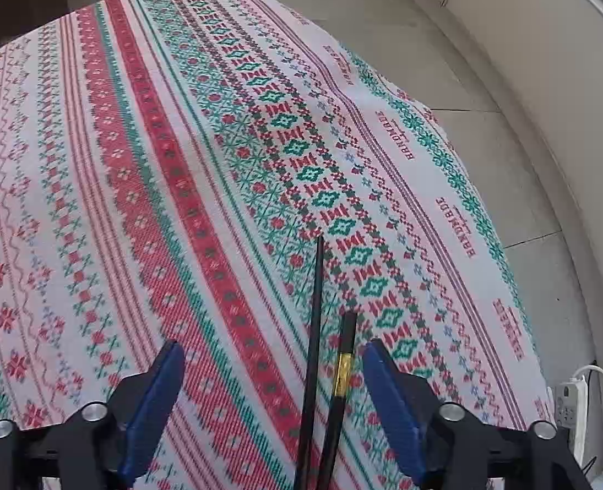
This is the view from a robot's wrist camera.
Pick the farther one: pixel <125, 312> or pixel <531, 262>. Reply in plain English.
I'd go with pixel <531, 262>.

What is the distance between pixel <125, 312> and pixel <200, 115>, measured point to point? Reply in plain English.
It comes to 11.5 centimetres.

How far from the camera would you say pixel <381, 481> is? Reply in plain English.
The depth is 13.5 centimetres.

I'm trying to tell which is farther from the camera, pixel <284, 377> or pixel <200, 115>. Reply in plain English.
I'd go with pixel <200, 115>.

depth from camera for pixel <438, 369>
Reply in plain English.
About 16.0 centimetres from the camera.

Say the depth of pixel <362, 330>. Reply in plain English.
It's roughly 16.2 centimetres from the lens.

